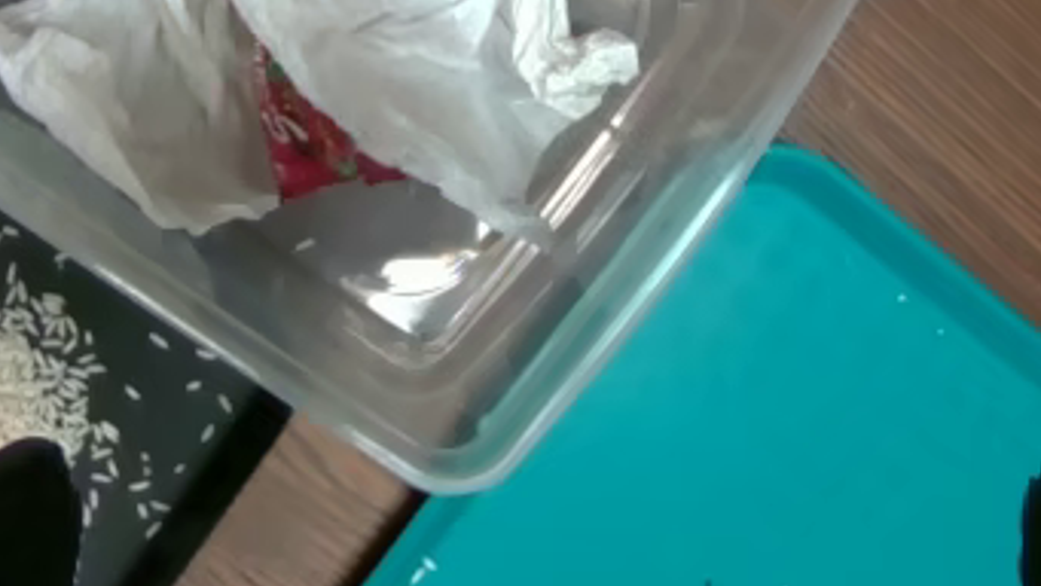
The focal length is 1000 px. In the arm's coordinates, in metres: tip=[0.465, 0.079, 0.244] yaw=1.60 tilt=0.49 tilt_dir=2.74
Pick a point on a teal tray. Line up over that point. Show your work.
Teal tray: pixel (746, 535)
Spot straight below the gripper: (401, 236)
Gap right in the picture ≈ 0.125 m
Gap up in the picture ≈ -0.112 m
Picture right, in the arm's axes = (cos(yaw), sin(yaw)) = (cos(1.60), sin(1.60)) = (-0.029, 1.000)
Picture up, in the arm's axes = (-sin(yaw), cos(yaw)) = (-1.000, -0.029)
Move = gap right × picture right + gap up × picture up = 0.125 × (-0.029, 1.000) + (-0.112) × (-1.000, -0.029) = (0.108, 0.128) m
Target = tip + move = (0.465, 0.079) + (0.108, 0.128) = (0.573, 0.207) m
Length of the move = √(0.108² + 0.128²) = 0.167 m
Lined up to begin with (within 0.02 m)? 0.167 ≥ 0.02, so no
